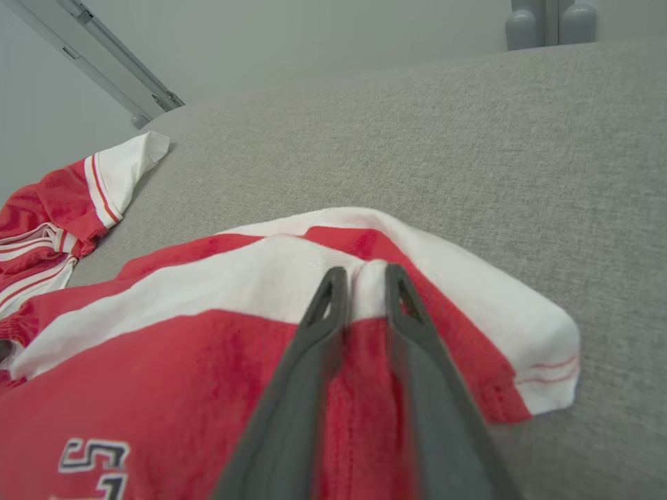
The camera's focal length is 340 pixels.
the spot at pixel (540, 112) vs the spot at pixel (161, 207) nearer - the spot at pixel (540, 112)
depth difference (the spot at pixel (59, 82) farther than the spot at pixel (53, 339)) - 71.3 centimetres
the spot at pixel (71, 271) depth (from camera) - 34.3 centimetres
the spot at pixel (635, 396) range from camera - 9.9 centimetres
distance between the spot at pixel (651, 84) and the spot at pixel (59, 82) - 119.2 centimetres
